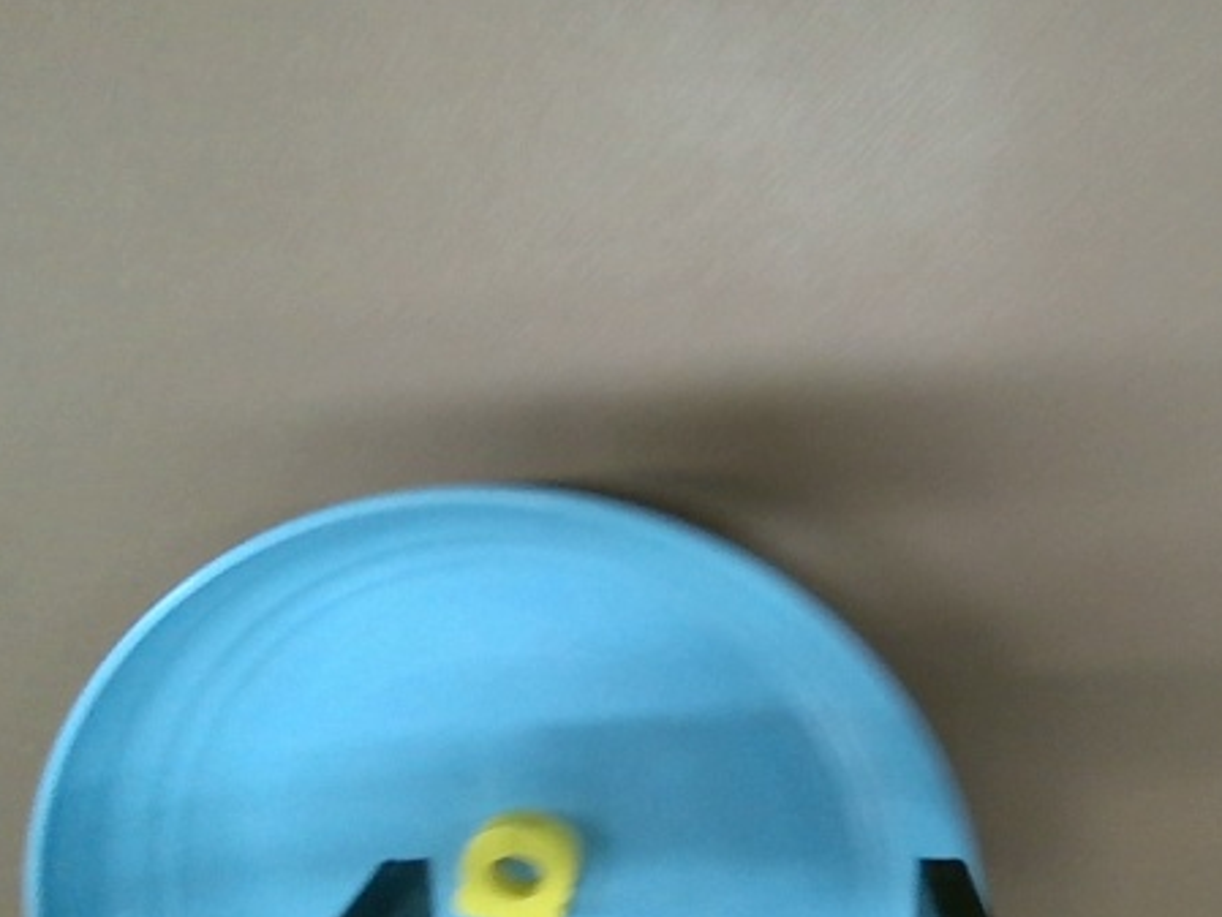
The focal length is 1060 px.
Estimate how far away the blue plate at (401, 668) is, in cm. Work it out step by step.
Actual span ≈ 18.7 cm
Opposite edges: (36, 814), (962, 814)
Apparent span = 962 - 36 = 926 px
Depth = focal length * actual span / apparent span = 1060 * 18.7 / 926 = 21.4 cm
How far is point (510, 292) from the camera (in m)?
0.22
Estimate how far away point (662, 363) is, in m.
0.22
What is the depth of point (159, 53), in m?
0.21
